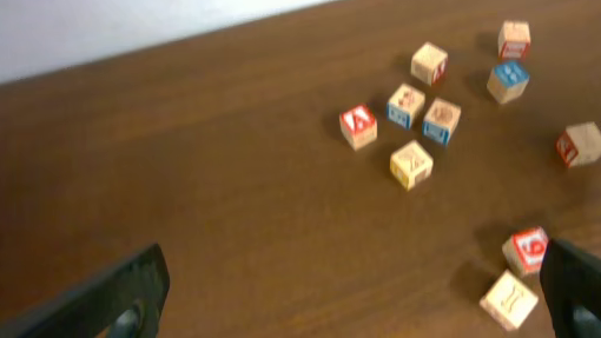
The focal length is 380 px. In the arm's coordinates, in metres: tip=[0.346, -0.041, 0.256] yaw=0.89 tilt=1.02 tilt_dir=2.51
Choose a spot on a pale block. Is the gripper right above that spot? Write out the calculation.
Pale block: pixel (411, 163)
Spot straight below the gripper: (375, 334)
Error right in the picture ≈ 0.038 m
Error up in the picture ≈ 0.147 m
Picture right, in the arm's axes = (cos(yaw), sin(yaw)) = (cos(0.89), sin(0.89)) = (0.629, 0.777)
Picture up, in the arm's axes = (-sin(yaw), cos(yaw)) = (-0.777, 0.629)
Move = error right * picture right + error up * picture up = 0.038 * (0.629, 0.777) + 0.147 * (-0.777, 0.629) = (-0.090, 0.122) m
New position = tip + move = (0.346, -0.041) + (-0.090, 0.122) = (0.256, 0.081) m
Length of the move = sqrt((-0.090)^2 + 0.122^2) = 0.152 m
Lined up (within 0.02 m)? 0.152 >= 0.02, so no
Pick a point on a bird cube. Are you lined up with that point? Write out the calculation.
Bird cube: pixel (509, 302)
Spot straight below the gripper: (375, 334)
Error right in the picture ≈ 0.106 m
Error up in the picture ≈ 0.022 m
Picture right, in the arm's axes = (cos(yaw), sin(yaw)) = (cos(0.89), sin(0.89)) = (0.629, 0.777)
Picture up, in the arm's axes = (-sin(yaw), cos(yaw)) = (-0.777, 0.629)
Move = error right * picture right + error up * picture up = 0.106 * (0.629, 0.777) + 0.022 * (-0.777, 0.629) = (0.050, 0.096) m
New position = tip + move = (0.346, -0.041) + (0.050, 0.096) = (0.396, 0.055) m
Length of the move = sqrt(0.050^2 + 0.096^2) = 0.108 m
Lined up (within 0.02 m)? 0.108 >= 0.02, so no
